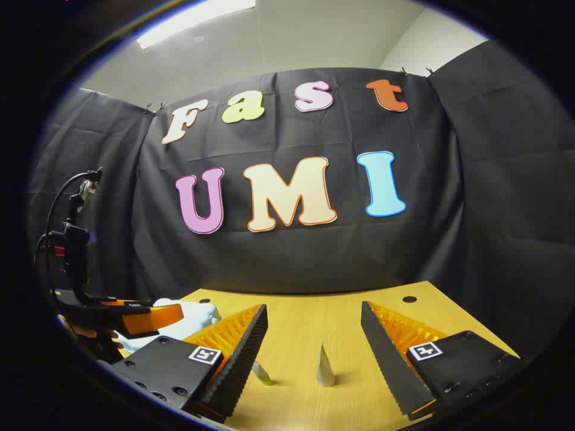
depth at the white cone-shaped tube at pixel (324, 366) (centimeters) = 21.1
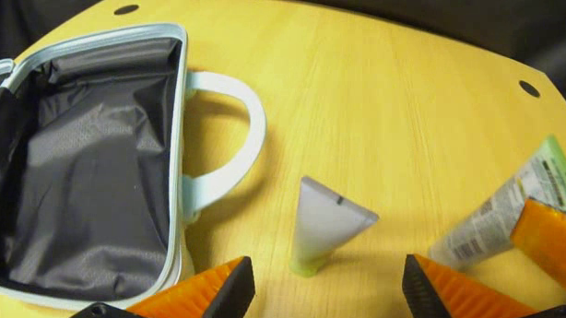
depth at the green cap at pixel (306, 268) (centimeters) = 20.3
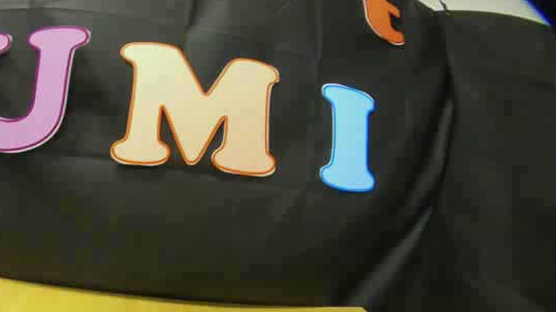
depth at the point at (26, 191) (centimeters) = 49.9
